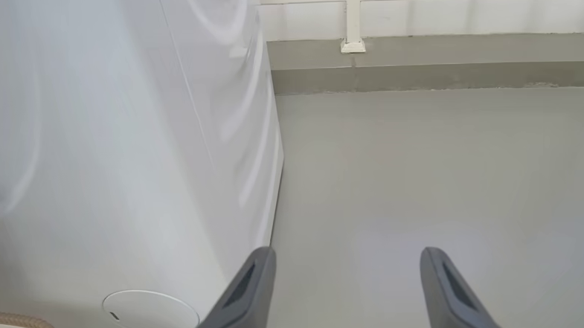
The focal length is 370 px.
the round filter cap at (150,312) z distance from camera (centimetres): 41.0
farther of the washing machine at (105,117) and the spot at (565,233): spot at (565,233)
the spot at (198,10) observed depth (centimetres): 31.3
